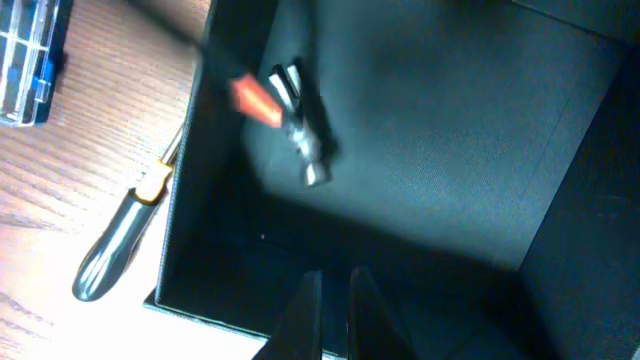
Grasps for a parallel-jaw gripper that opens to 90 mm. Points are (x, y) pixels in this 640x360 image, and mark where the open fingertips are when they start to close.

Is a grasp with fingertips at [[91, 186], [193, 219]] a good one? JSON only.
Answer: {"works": false, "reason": "blocked"}

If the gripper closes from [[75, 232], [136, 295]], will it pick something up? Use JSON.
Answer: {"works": true}

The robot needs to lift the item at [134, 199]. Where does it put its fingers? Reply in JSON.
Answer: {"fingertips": [[76, 233], [148, 279]]}

